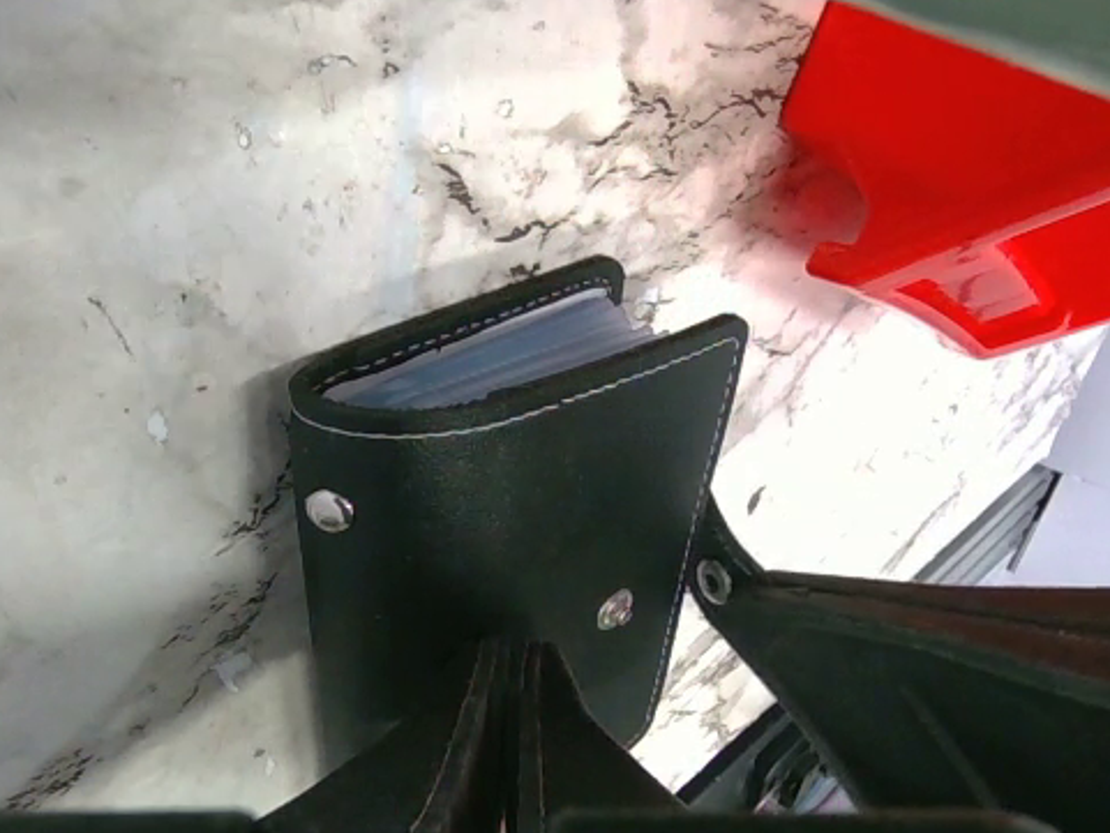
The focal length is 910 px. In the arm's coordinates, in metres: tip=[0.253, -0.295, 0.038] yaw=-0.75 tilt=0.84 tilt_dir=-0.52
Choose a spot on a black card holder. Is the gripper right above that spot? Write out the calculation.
Black card holder: at (529, 513)
Spot straight below the gripper: (404, 590)
Offset right in the picture ≈ 0.006 m
Offset up in the picture ≈ 0.029 m
Picture right, in the arm's axes = (cos(yaw), sin(yaw)) = (cos(-0.75), sin(-0.75)) = (0.732, -0.682)
Picture up, in the arm's axes = (-sin(yaw), cos(yaw)) = (0.682, 0.732)
Move = offset right × picture right + offset up × picture up = 0.006 × (0.732, -0.682) + 0.029 × (0.682, 0.732) = (0.024, 0.017) m
New position = tip + move = (0.253, -0.295) + (0.024, 0.017) = (0.277, -0.278) m
Distance to move = √(0.024² + 0.017²) = 0.029 m
Lined up (within 0.02 m)? 0.029 ≥ 0.02, so no
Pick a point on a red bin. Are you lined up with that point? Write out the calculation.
Red bin: at (1037, 208)
Spot straight below the gripper: (404, 590)
Offset right in the picture ≈ 0.091 m
Offset up in the picture ≈ 0.059 m
Picture right, in the arm's axes = (cos(yaw), sin(yaw)) = (cos(-0.75), sin(-0.75)) = (0.732, -0.682)
Picture up, in the arm's axes = (-sin(yaw), cos(yaw)) = (0.682, 0.732)
Move = offset right × picture right + offset up × picture up = 0.091 × (0.732, -0.682) + 0.059 × (0.682, 0.732) = (0.107, -0.019) m
New position = tip + move = (0.253, -0.295) + (0.107, -0.019) = (0.360, -0.314) m
Distance to move = √(0.107² + (-0.019)²) = 0.109 m
Lined up (within 0.02 m)? 0.109 ≥ 0.02, so no
